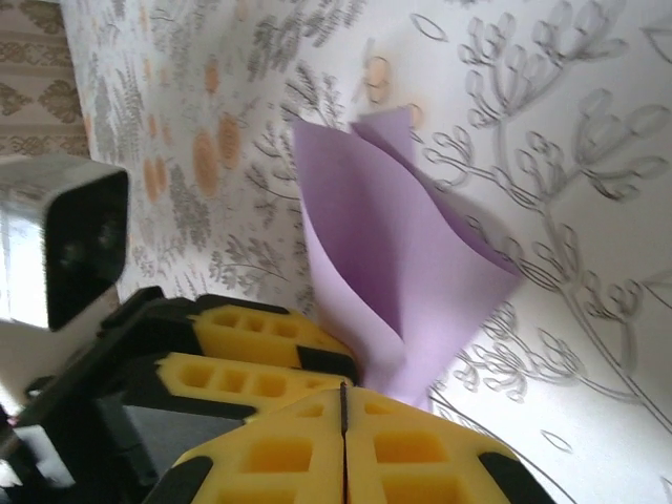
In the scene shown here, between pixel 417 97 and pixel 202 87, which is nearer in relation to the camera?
pixel 417 97

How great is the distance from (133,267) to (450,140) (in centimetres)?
50.2

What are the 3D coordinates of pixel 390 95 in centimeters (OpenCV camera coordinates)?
(1.5, -4.7, 12.4)

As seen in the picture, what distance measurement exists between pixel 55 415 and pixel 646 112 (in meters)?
0.16

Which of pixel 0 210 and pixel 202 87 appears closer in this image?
pixel 0 210

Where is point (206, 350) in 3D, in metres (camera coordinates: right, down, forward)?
(-0.050, 0.037, 0.153)

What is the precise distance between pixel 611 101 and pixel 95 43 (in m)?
0.56

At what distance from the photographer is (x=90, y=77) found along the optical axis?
0.53 meters

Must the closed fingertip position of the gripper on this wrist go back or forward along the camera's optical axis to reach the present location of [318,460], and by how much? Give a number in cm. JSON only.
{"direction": "back", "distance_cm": 3.2}

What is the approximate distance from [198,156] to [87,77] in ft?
1.37

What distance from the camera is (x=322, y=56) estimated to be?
14.6cm

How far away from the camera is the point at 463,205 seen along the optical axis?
110mm

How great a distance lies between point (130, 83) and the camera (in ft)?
1.22

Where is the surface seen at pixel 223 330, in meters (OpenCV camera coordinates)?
(-0.043, 0.029, 0.151)

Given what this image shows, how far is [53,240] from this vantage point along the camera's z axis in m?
0.11

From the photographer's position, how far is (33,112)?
2.071ft

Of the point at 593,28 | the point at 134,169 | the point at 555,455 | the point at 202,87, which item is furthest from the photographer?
the point at 134,169

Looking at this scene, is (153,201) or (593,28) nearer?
(593,28)

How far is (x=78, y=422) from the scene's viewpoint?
0.385 feet

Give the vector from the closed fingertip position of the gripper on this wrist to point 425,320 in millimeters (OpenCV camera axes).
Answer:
(25, -15, 30)

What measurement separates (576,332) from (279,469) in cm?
7.0

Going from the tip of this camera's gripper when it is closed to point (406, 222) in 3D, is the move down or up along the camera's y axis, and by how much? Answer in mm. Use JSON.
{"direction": "up", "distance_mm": 44}

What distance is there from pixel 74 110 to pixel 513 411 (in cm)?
78.2

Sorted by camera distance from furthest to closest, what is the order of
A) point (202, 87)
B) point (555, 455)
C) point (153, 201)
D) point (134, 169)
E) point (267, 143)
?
point (134, 169) → point (153, 201) → point (202, 87) → point (267, 143) → point (555, 455)

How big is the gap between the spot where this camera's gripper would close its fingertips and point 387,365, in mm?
49

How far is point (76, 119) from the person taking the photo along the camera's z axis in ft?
2.18

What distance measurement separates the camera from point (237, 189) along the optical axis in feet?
0.73
